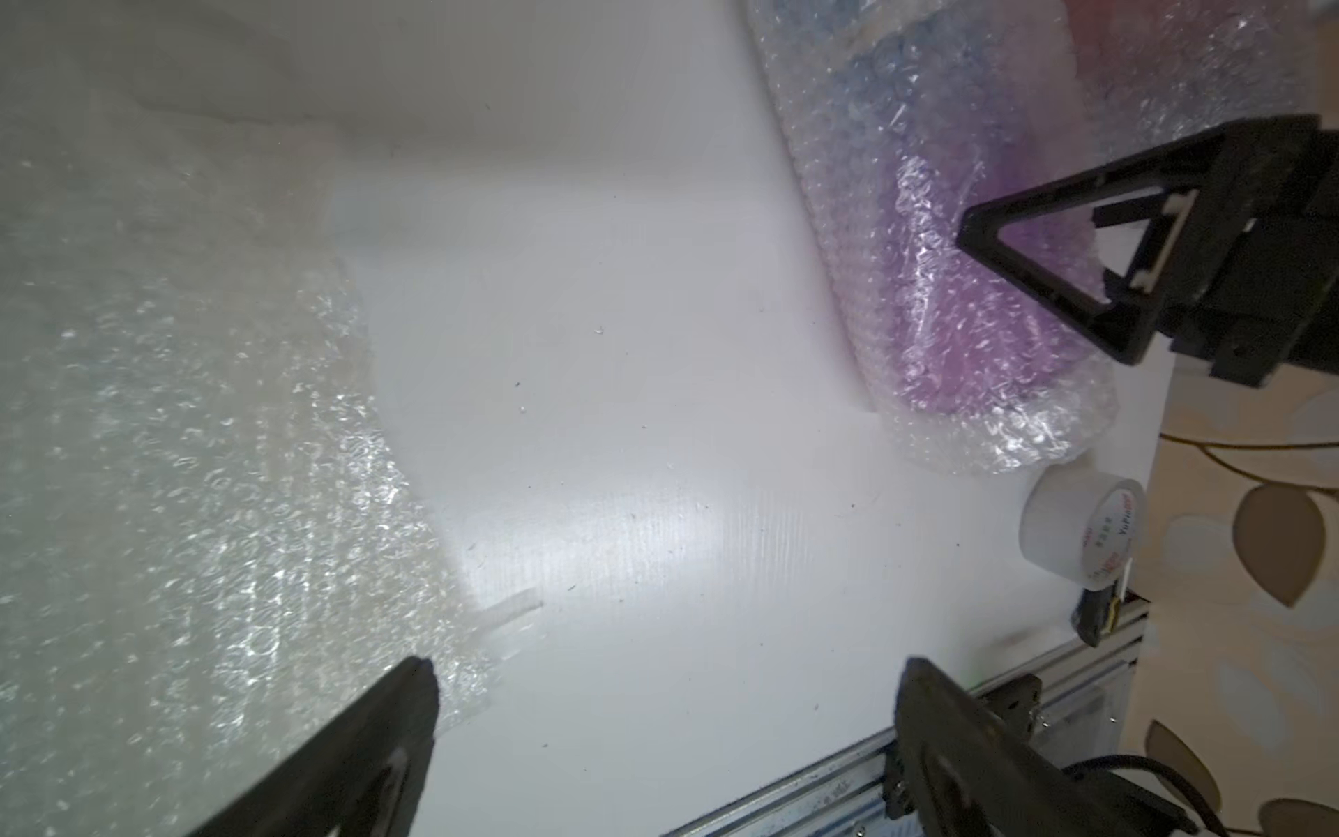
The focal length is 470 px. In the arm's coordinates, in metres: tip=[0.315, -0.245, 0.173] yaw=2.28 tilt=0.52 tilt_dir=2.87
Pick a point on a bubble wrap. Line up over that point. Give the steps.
Bubble wrap: at (220, 550)
Spot straight below the gripper: (531, 467)
Offset right in the image ≈ -0.122 m
Offset up in the image ≈ -0.016 m
Image right, in the arm's axes = (cos(yaw), sin(yaw)) = (cos(2.28), sin(2.28)) = (-0.651, 0.759)
Image up, in the arm's axes = (-sin(yaw), cos(yaw)) = (-0.759, -0.651)
Move = offset right * image right + offset up * image up = -0.122 * (-0.651, 0.759) + (-0.016) * (-0.759, -0.651) = (0.092, -0.082) m
Goal = tip + move = (0.315, -0.245) + (0.092, -0.082) = (0.407, -0.327) m
Distance to move = sqrt(0.092^2 + (-0.082)^2) = 0.123 m
Lined up before moving (within 0.02 m)? 0.123 >= 0.02, so no
